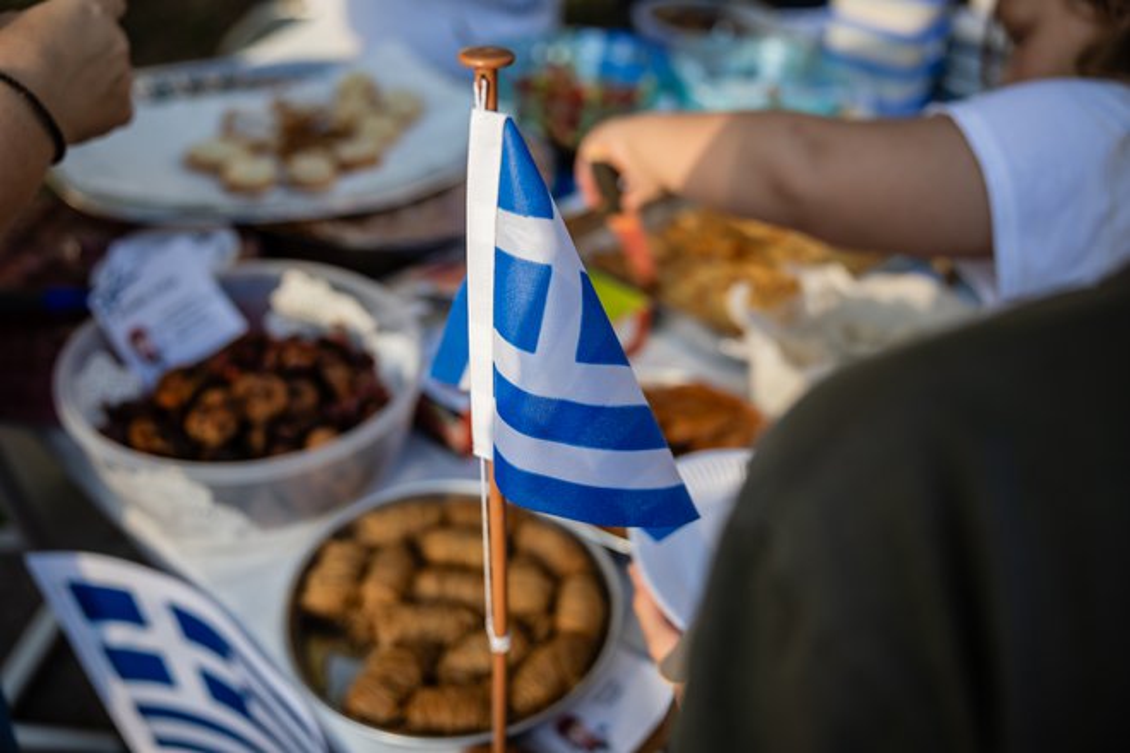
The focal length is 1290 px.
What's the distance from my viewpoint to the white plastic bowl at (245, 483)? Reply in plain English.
About 88.9 cm from the camera.

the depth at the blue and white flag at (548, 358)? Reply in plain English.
62.4 cm.

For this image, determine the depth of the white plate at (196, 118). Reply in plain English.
Roughly 133.7 cm from the viewpoint.

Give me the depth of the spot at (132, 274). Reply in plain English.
Roughly 103.4 cm from the viewpoint.

